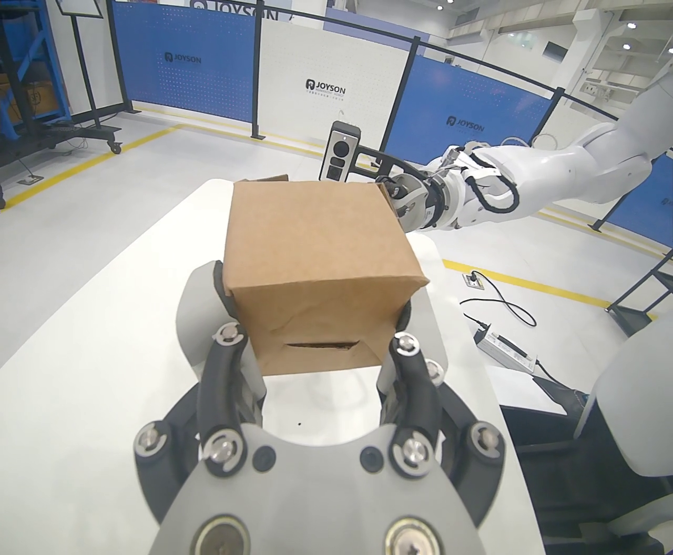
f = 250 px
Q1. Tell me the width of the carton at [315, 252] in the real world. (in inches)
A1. 3.1 inches

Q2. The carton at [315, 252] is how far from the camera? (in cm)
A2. 10.3 centimeters

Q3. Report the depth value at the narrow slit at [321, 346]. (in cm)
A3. 12.4 centimeters

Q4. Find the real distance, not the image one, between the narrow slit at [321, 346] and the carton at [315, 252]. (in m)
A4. 0.049 meters

